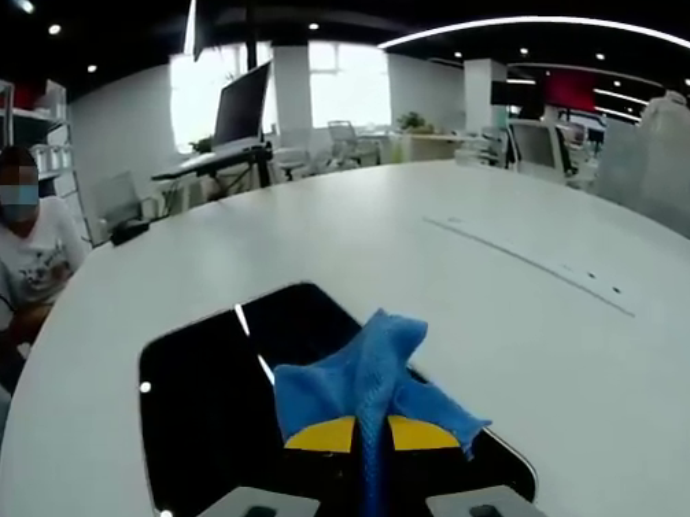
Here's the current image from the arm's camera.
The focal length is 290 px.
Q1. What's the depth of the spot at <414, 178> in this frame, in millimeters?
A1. 662 mm

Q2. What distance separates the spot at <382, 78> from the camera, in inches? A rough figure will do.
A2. 189 in

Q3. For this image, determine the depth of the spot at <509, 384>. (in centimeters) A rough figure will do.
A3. 13 cm

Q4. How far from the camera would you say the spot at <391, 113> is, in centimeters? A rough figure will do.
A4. 510 cm

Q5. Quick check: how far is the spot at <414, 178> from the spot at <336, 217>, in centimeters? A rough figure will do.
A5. 33 cm

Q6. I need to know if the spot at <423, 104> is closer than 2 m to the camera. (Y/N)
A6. N

